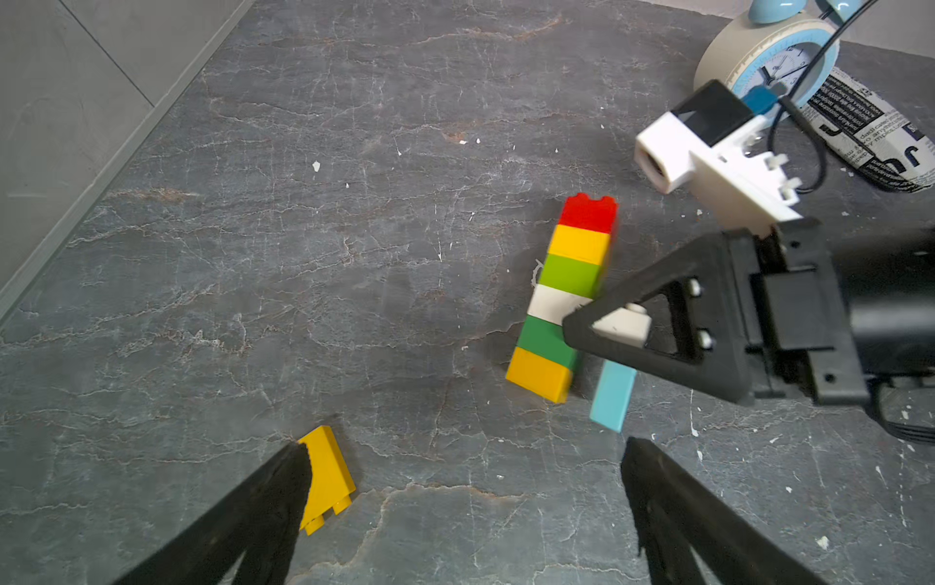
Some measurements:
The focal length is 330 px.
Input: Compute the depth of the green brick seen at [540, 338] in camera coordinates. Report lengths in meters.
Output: about 0.200 m
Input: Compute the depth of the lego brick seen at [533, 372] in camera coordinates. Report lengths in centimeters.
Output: about 19.5 cm
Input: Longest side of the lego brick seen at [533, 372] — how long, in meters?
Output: about 0.036 m
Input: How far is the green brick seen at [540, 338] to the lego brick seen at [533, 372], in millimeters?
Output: about 20 mm
